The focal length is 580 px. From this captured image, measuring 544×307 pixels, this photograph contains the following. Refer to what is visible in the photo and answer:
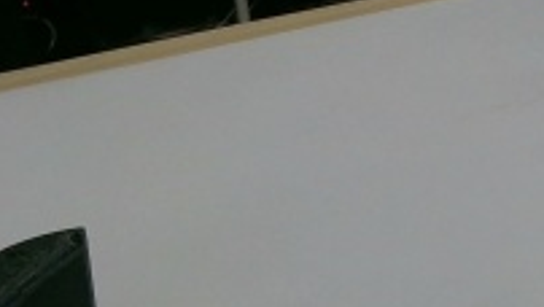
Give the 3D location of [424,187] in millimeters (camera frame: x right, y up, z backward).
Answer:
(63, -14, -236)

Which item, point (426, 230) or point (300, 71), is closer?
point (426, 230)

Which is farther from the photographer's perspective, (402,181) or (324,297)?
(402,181)

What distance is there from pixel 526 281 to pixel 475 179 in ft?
0.20

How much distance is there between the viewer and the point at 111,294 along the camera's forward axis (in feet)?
0.70

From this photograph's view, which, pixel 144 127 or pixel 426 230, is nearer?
pixel 426 230

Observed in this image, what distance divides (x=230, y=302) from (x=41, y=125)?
192mm

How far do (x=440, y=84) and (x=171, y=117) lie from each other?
0.479 ft

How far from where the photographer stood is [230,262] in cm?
21.6

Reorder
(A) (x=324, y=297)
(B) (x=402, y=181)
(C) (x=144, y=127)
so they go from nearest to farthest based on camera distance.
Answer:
(A) (x=324, y=297) → (B) (x=402, y=181) → (C) (x=144, y=127)

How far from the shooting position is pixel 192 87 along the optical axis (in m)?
0.35

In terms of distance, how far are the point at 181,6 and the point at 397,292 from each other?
2.13m

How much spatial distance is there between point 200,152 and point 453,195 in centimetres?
12.4

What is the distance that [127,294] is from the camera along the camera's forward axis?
0.21 metres

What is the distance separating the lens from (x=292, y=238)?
0.730 feet

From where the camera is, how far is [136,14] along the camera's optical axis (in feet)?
6.94

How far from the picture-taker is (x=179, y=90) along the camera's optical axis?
35.2cm

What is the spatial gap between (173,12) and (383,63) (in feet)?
6.41

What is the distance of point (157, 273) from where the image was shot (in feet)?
0.72

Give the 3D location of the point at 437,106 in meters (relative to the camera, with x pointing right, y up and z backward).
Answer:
(0.084, 0.024, -0.291)

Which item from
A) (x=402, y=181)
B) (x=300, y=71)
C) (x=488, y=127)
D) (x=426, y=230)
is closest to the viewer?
(x=426, y=230)

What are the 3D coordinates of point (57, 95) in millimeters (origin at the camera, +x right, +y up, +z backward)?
(-129, 34, -372)

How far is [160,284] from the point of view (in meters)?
0.21
